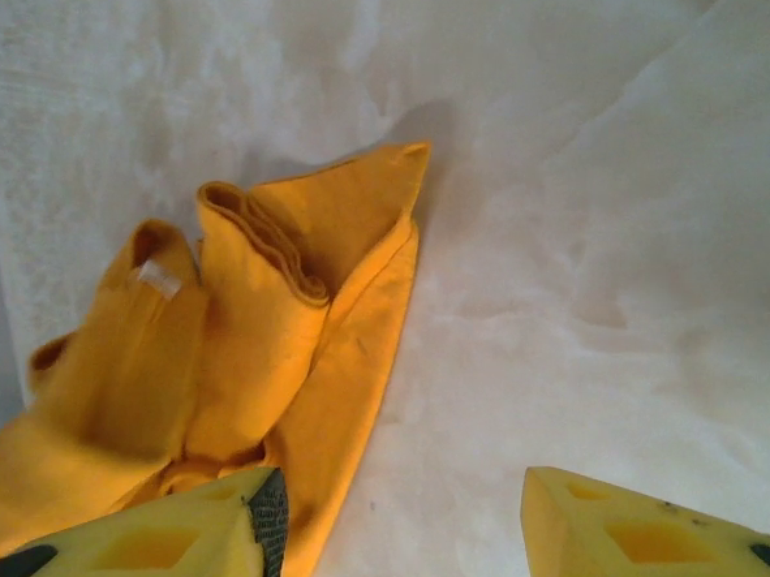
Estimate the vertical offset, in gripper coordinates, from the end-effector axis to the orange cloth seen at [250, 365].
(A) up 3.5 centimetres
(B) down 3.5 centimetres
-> (B)
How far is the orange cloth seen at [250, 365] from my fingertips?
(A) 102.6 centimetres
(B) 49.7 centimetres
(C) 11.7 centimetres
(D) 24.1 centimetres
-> (C)
